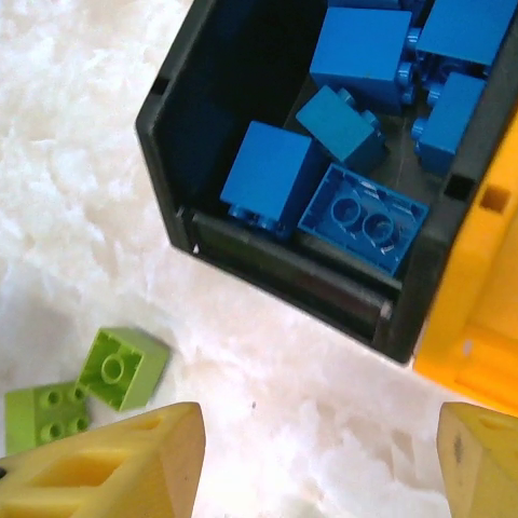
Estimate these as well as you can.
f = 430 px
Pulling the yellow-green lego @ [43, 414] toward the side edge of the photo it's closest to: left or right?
left
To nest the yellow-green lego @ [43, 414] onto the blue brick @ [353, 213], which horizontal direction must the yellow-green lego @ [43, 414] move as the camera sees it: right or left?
right
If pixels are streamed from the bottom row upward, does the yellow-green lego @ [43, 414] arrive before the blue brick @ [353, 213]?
yes
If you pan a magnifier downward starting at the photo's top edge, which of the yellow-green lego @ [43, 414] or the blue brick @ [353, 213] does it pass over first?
the blue brick
